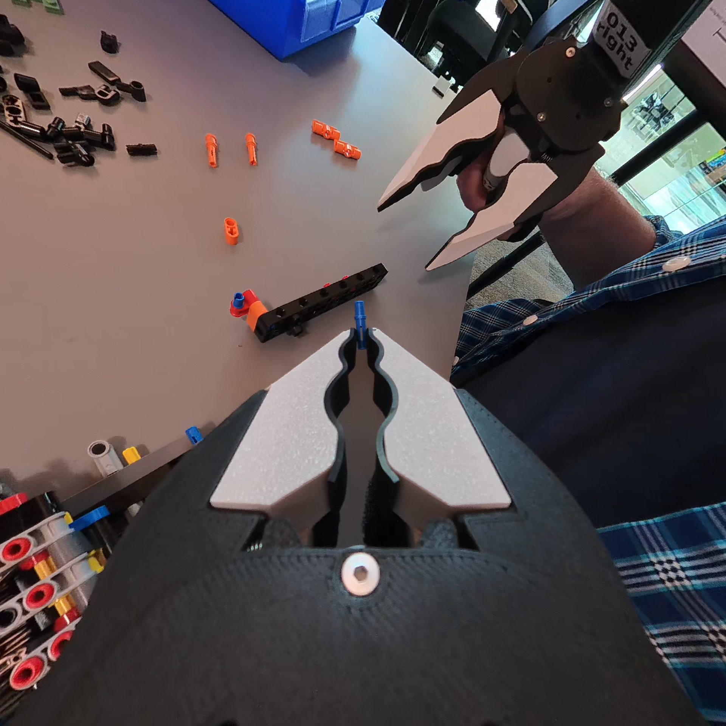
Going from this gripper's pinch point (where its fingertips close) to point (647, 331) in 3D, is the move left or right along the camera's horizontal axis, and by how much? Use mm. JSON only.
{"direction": "right", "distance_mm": 183}

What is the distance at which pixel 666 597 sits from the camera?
0.130m

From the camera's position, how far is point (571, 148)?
7.85 inches

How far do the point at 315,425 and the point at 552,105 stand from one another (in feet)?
0.845

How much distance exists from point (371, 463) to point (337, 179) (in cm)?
23.9

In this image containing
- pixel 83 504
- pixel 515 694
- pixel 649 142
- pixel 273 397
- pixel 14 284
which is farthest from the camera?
pixel 649 142

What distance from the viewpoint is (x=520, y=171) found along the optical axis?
0.206 m

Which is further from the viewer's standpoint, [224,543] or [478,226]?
[478,226]

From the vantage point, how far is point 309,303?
18.1 centimetres

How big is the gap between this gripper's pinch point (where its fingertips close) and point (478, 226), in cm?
12.7

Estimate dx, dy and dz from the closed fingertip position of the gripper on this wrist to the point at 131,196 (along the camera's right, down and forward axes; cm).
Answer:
(-14.0, -8.5, 3.2)

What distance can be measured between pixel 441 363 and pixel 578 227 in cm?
19.3

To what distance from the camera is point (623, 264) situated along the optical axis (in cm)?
29.2

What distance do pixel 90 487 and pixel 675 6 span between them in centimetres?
32.9

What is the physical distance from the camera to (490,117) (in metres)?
0.205

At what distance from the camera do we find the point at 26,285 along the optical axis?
0.478 feet

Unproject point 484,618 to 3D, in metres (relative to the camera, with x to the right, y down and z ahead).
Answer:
(0.018, 0.037, 0.045)

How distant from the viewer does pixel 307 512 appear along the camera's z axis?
6.9cm

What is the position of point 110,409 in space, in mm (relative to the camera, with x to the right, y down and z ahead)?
(-119, 22, 143)

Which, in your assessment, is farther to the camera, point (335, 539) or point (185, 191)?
point (185, 191)

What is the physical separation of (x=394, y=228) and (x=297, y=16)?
0.192 meters

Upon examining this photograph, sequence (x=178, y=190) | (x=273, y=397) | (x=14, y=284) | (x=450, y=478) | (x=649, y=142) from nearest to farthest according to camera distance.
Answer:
1. (x=450, y=478)
2. (x=273, y=397)
3. (x=14, y=284)
4. (x=178, y=190)
5. (x=649, y=142)

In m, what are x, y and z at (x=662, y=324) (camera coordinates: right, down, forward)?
(0.188, -0.024, 0.191)

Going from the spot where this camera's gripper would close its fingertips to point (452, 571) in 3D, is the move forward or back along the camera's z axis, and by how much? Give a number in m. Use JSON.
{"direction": "back", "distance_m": 0.102}

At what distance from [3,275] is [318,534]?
19.8 centimetres

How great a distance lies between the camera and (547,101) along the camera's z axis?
19.9 centimetres

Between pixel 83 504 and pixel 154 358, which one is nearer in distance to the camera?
pixel 83 504
